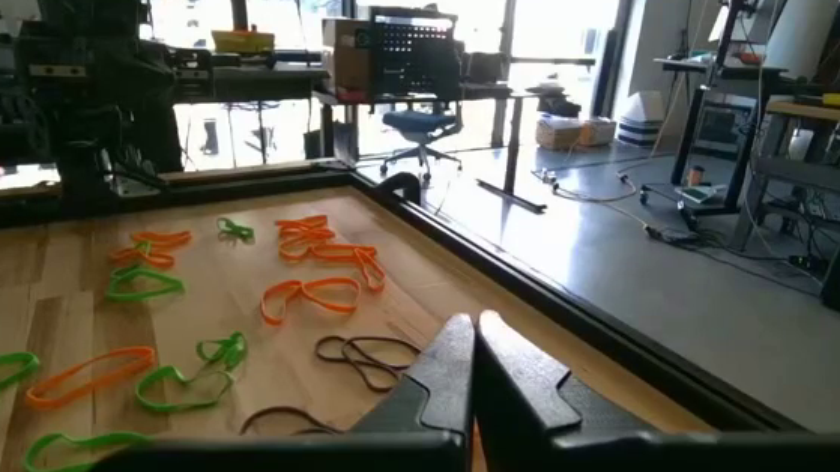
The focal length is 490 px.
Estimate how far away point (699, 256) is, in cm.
271.7
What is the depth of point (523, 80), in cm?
475.6
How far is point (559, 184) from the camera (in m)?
3.88
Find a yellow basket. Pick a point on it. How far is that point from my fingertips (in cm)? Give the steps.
Where the fingertips would meet: pixel (479, 333), depth ≈ 10.9 cm
Yellow basket: pixel (233, 41), depth ≈ 121.3 cm
Forward = object depth − fingertip depth = 121.3 − 10.9 = 110.4 cm
Right of the fingertips ≈ -50.8 cm
Down from the fingertips ≈ -54.2 cm
Total distance = √(forward² + right² + down²) = √(110.4² + (-50.8)² + (-54.2)²) = 133.1 cm
